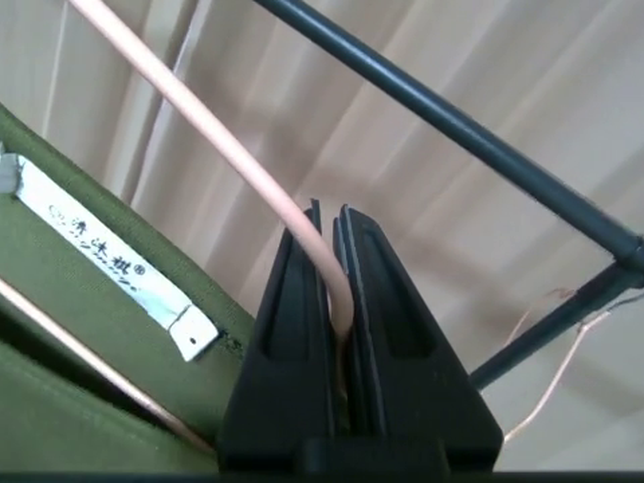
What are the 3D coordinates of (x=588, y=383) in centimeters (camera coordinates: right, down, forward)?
(47.9, 25.6, 81.2)

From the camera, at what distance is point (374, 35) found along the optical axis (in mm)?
559

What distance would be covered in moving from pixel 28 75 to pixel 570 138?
2.897 ft

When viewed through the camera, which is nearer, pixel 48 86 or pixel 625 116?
pixel 625 116

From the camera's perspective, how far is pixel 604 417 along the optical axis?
0.857 meters

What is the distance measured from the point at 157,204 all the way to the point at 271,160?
10.43 inches

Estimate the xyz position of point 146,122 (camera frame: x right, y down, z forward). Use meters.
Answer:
(-0.301, -0.204, 0.733)

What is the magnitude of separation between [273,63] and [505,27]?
301 mm

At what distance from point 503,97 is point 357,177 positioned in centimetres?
23.1

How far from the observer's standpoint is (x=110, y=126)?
74.9 centimetres

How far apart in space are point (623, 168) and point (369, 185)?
1.088 feet

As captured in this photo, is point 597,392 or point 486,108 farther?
point 597,392

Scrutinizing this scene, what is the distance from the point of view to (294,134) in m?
0.671

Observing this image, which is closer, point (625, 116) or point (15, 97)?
point (625, 116)

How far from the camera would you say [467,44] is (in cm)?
54.7

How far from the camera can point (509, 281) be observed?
0.729m

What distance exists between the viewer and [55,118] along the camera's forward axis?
77.0 centimetres

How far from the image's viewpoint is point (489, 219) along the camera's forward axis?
0.673 m

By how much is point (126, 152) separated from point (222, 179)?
0.190 m

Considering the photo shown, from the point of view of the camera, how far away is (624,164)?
0.575 meters

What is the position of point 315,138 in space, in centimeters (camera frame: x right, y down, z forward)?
(-1.1, -15.6, 66.7)
